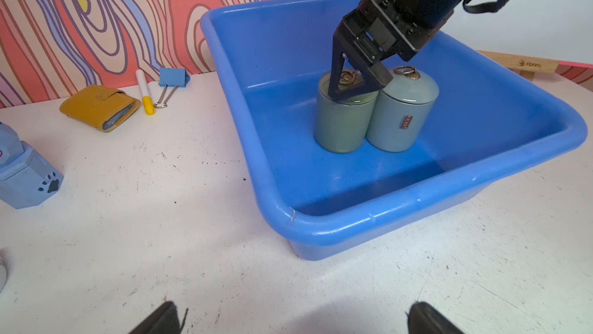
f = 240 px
The span of the green canister at pixel 405,100 from edge to edge is 7.1 centimetres.
The physical width of the yellow wallet at pixel 101,105 comes out to 10.3 centimetres.
From the viewpoint of this photo, the blue basket at pixel 331,199 is 31.6 centimetres away.
From the viewpoint of this photo, the yellow wallet at pixel 101,105 is 39.7 centimetres away.
